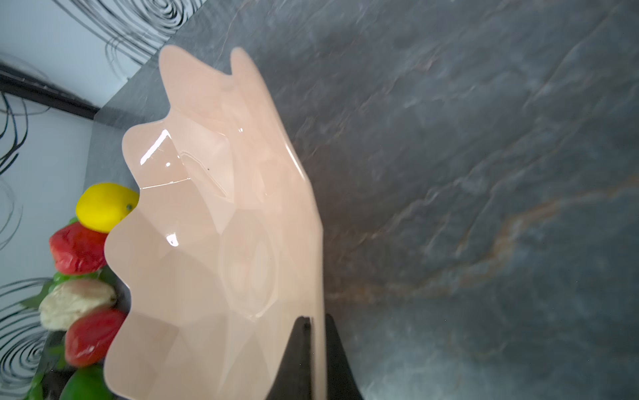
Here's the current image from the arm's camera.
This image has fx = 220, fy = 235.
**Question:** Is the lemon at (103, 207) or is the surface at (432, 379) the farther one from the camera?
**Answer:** The lemon at (103, 207)

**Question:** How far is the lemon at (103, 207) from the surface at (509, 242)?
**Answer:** 0.391 m

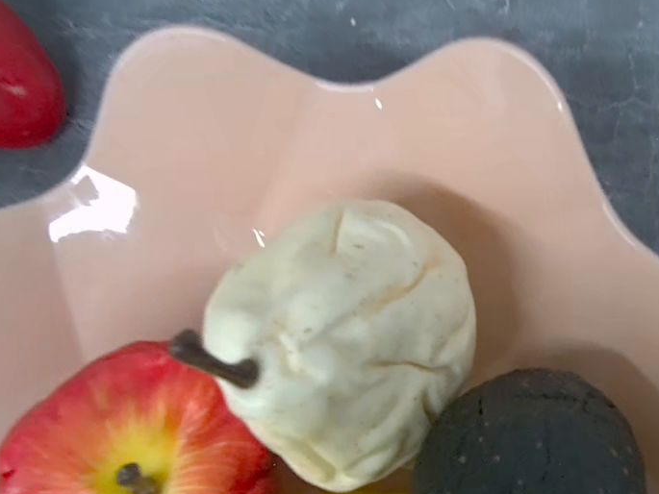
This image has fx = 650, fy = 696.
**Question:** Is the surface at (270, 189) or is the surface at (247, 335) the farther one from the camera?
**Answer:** The surface at (270, 189)

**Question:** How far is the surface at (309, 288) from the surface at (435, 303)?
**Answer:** 0.031 m

